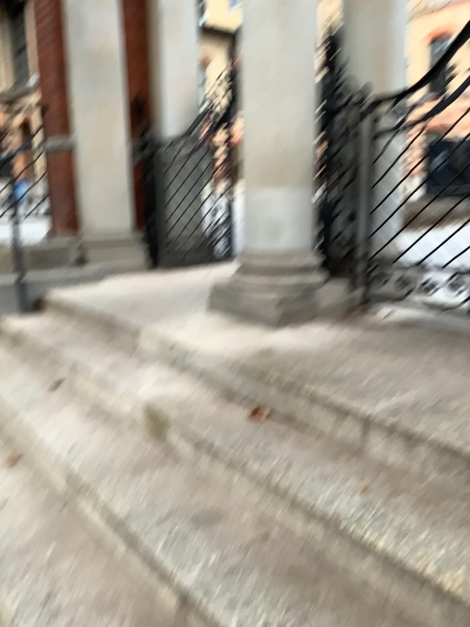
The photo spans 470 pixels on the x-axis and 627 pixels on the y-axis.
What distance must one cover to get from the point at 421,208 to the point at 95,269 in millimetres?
2693

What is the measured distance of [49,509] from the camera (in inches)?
72.8

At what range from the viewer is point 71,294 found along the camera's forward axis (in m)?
3.73

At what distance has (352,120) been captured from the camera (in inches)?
116

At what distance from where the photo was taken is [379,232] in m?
2.72

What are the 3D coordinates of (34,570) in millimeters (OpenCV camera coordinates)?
(-594, 786, 1552)

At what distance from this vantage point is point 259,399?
1962 mm

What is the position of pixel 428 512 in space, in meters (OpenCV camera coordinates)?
(0.49, 0.52, 1.32)

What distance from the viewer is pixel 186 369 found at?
234 cm

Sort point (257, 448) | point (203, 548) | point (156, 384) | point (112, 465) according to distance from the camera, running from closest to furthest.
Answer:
point (203, 548) < point (257, 448) < point (112, 465) < point (156, 384)

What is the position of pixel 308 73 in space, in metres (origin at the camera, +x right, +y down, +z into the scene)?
(0.36, -1.14, 2.55)

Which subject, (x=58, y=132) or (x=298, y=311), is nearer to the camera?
(x=298, y=311)

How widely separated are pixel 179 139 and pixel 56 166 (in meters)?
1.10

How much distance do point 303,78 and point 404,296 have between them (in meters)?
1.20

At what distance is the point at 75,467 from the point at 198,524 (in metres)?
0.58

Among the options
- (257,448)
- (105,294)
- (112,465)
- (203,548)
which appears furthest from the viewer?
(105,294)

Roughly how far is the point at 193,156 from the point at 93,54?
1165 millimetres

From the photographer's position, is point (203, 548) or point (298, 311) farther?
point (298, 311)

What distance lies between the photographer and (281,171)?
2.58m

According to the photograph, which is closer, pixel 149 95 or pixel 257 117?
pixel 257 117

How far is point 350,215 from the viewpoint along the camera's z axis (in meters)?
3.06

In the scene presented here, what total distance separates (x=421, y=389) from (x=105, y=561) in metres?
1.14

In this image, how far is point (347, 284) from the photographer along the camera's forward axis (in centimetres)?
301
